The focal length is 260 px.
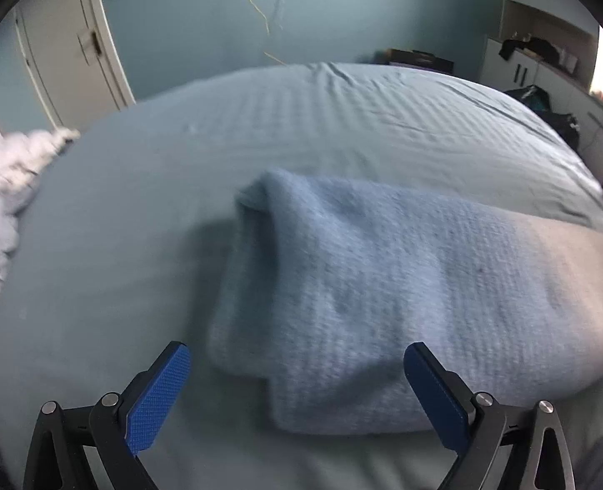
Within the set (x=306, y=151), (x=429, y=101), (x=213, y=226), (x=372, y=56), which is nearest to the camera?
(x=213, y=226)

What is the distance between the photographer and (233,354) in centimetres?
16.6

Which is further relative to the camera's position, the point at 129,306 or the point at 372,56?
the point at 372,56

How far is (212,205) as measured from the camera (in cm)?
28.0

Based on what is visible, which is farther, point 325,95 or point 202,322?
point 325,95

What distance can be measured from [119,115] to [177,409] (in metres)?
0.832

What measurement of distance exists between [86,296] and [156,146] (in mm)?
297

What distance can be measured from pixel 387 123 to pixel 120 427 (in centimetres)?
45.3

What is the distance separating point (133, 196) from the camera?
1.022ft

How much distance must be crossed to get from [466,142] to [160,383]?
1.589 feet

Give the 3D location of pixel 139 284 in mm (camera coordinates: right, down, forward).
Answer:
(-167, 37, 225)

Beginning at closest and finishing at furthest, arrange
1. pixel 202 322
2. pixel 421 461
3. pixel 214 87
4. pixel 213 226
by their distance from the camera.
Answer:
pixel 421 461, pixel 202 322, pixel 213 226, pixel 214 87

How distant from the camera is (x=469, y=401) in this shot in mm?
58

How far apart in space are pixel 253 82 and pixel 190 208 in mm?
445

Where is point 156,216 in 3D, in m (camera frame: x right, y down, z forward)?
(-0.177, -0.039, 0.280)

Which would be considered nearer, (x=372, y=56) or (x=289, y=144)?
(x=289, y=144)

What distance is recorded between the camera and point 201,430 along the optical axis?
0.145m

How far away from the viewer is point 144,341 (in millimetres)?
189

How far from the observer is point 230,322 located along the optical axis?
0.178m

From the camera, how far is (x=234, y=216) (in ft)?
0.875

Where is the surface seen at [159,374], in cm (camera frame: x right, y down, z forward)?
(-5.5, 4.9, 7.9)

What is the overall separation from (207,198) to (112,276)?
14.7cm

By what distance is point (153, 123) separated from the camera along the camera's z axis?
46.5cm
